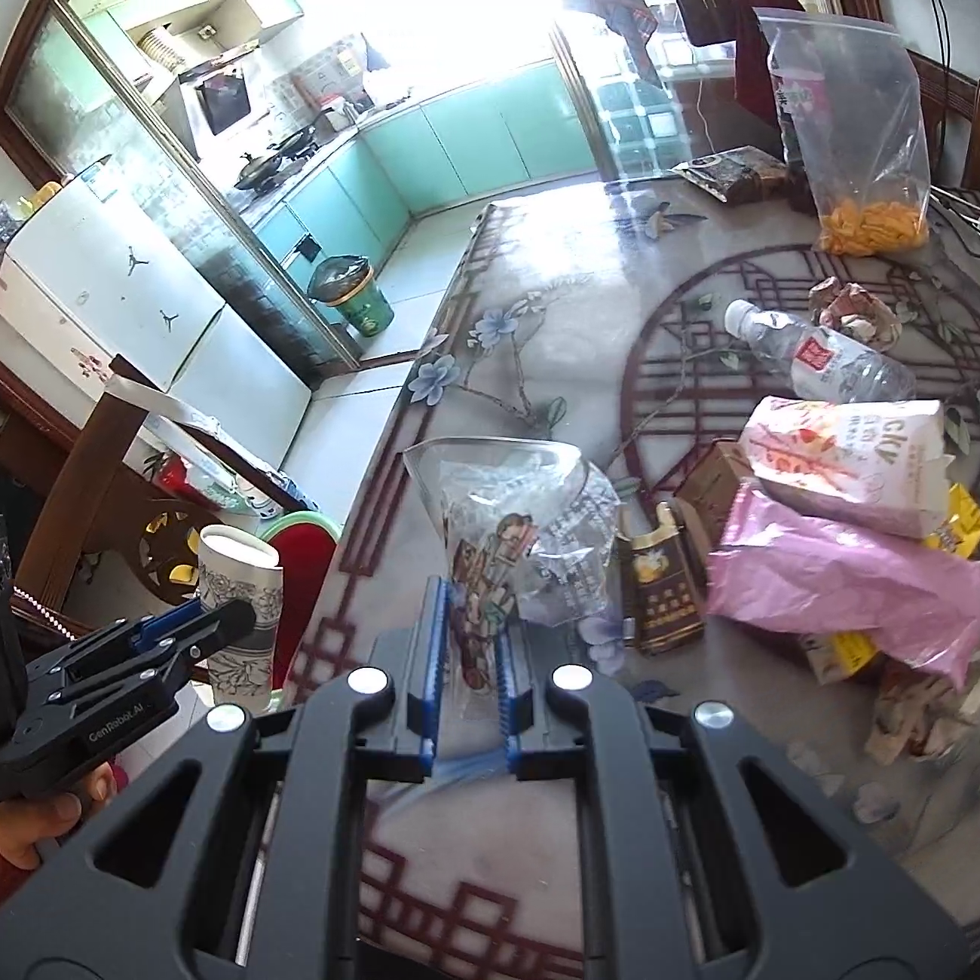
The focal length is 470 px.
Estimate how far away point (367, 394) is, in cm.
181.8
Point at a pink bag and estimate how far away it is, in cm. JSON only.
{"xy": [781, 570], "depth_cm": 17.1}
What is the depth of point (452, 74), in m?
1.945
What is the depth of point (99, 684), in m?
0.121
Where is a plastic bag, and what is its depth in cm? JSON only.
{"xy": [521, 515], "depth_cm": 11.4}
